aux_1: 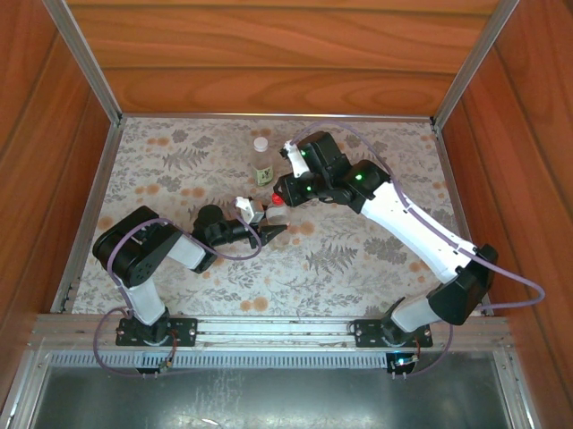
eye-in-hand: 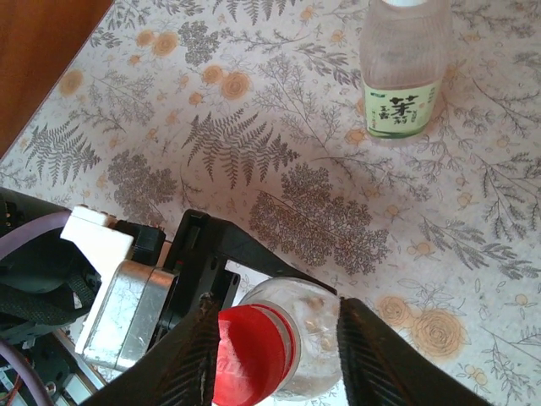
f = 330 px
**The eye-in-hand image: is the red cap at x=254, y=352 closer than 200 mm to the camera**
Yes.

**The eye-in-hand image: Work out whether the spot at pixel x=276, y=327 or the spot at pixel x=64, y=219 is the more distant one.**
The spot at pixel x=64, y=219.

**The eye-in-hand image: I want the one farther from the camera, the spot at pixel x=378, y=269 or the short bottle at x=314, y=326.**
The spot at pixel x=378, y=269.

